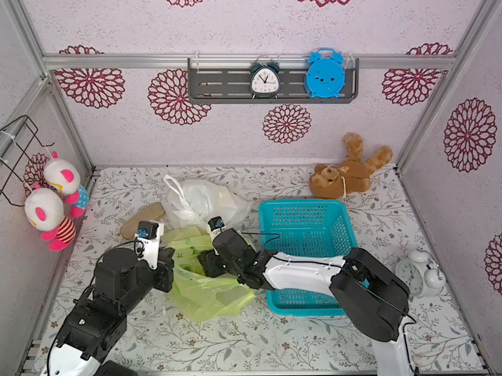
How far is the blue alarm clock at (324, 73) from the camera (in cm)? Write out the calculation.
Physical size ≈ 11.3 cm
Edges: (304, 73), (345, 73)
Size in pixels = 345 - 304 = 41 px
Focal length ≈ 330 px
Distance = focal length * physical size / size in pixels = 330 * 11.3 / 41 = 91.0 cm
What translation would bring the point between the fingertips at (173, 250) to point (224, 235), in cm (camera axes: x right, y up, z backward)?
11.6, 3.3, 0.0
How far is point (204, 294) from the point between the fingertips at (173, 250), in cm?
12.3
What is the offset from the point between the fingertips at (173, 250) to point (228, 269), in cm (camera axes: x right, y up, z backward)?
12.4, -5.3, -4.7
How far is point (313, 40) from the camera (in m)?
0.92
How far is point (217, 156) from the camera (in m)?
1.26
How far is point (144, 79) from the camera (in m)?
1.01
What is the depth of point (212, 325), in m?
0.86
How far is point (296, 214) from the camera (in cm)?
112.5
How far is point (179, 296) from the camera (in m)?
0.82
